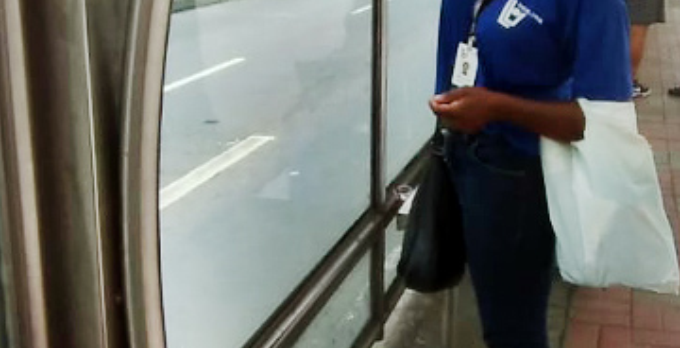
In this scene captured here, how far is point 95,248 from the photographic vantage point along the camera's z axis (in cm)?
145

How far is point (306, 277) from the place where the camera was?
2709mm

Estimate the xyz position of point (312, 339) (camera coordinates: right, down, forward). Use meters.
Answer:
(-0.08, 0.49, 2.88)

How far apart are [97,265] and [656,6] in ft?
19.3

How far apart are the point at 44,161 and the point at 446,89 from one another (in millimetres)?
1000

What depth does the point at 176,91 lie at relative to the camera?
6.46ft

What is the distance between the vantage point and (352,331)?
3.26 m

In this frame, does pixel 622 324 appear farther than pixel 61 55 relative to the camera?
Yes

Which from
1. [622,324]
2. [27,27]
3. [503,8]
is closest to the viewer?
[27,27]

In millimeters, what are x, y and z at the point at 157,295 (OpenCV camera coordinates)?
(-267, 178, 1430)

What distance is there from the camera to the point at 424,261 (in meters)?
2.27

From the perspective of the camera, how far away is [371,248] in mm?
3248

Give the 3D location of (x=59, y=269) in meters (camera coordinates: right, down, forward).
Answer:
(-0.42, 0.14, 1.46)

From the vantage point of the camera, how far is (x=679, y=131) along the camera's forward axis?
21.2 feet

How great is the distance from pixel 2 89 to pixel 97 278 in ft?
1.07

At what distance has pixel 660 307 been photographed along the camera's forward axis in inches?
150

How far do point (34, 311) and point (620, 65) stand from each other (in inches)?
46.0

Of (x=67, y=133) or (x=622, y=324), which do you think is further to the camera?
(x=622, y=324)

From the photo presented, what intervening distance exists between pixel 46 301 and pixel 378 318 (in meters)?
2.11

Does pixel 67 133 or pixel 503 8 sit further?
pixel 503 8

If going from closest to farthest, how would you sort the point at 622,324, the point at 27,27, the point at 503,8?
the point at 27,27, the point at 503,8, the point at 622,324

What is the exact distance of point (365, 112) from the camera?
3.22m

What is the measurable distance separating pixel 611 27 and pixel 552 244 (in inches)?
22.1
